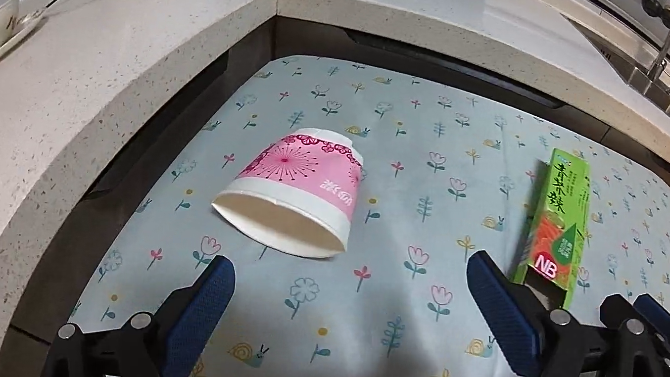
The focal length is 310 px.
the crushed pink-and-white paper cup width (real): 8 centimeters.
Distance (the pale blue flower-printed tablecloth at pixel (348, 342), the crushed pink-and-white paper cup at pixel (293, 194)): 9 centimeters.
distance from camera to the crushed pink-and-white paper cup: 17 centimeters.
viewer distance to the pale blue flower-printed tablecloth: 15 centimeters.
